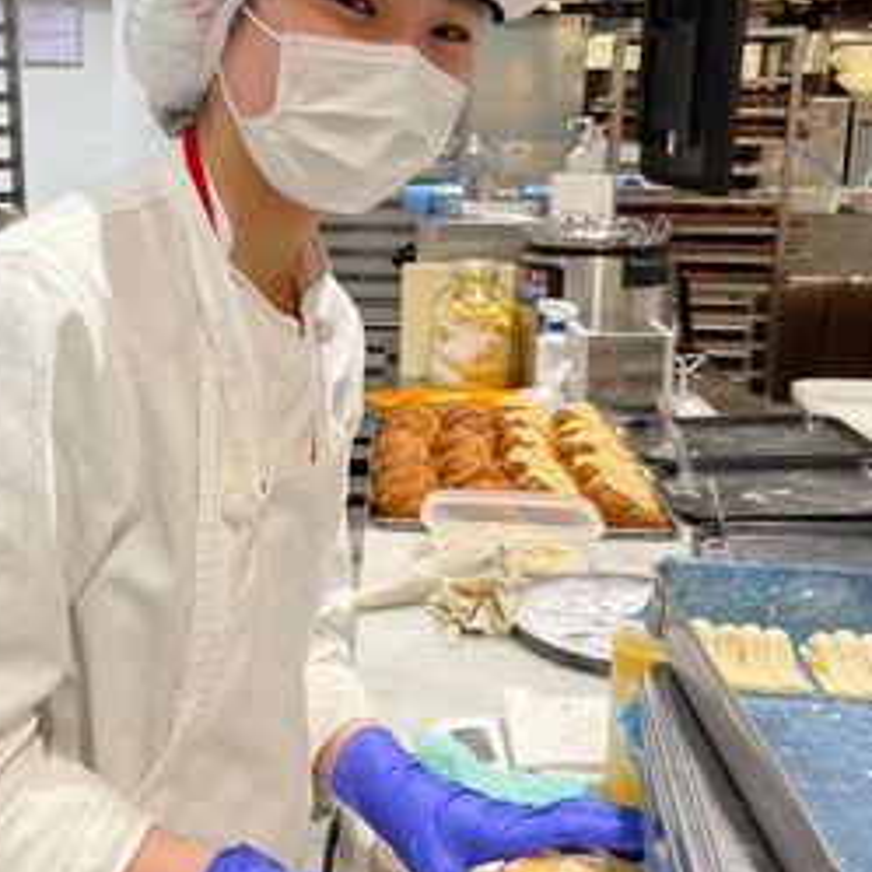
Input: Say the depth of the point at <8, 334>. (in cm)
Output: Around 95.0cm.
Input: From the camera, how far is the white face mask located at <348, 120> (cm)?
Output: Close to 107.7cm.
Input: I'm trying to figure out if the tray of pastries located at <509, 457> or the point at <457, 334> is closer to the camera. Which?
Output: It looks like the tray of pastries located at <509, 457> is nearer.
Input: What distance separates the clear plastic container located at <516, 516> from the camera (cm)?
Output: Somewhere near 183.3cm.
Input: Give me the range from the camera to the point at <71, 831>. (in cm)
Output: Estimated at 96.5cm.
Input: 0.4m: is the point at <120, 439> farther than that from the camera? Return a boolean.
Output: true
